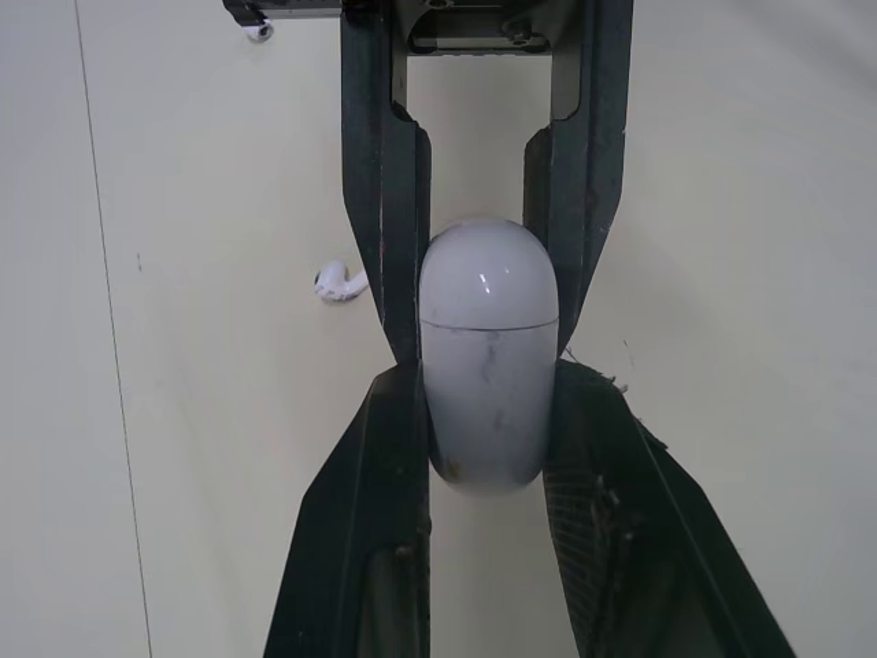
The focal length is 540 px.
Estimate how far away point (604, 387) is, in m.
0.074
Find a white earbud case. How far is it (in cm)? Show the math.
Location: (487, 363)
Edges: (422, 356), (555, 356)
Span in pixels = 555 - 422 = 133 px
Physical span ≈ 2.0 cm
Depth = focal length · physical span / span in pixels = 540 · 2.0 / 133 = 8.1 cm
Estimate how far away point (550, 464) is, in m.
0.079
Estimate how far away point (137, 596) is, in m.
0.228
